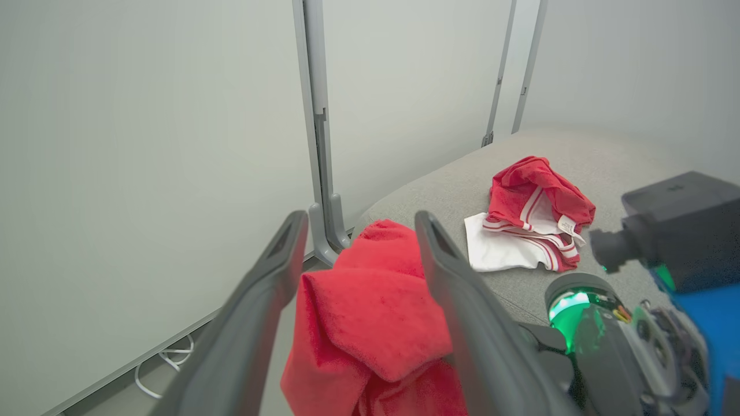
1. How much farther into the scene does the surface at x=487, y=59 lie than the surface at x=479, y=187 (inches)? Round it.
24 in
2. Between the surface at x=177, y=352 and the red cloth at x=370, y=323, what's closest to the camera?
the red cloth at x=370, y=323
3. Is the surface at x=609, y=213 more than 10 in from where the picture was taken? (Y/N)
Y
